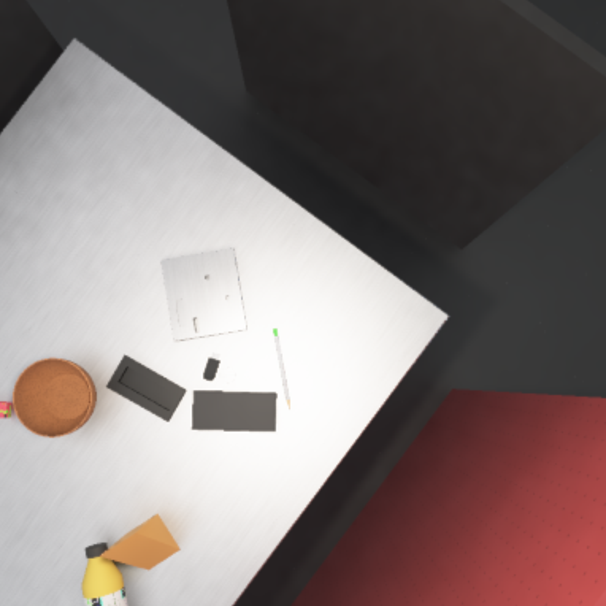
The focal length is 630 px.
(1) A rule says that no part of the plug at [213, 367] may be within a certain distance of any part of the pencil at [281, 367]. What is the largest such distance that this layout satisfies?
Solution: around 81 mm
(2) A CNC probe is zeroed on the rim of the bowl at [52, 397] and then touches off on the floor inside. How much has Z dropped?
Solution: around 54 mm
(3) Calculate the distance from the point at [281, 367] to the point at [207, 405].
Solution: around 120 mm
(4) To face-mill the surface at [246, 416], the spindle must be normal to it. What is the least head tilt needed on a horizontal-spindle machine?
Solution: around 90 degrees
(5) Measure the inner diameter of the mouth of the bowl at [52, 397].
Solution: around 105 mm
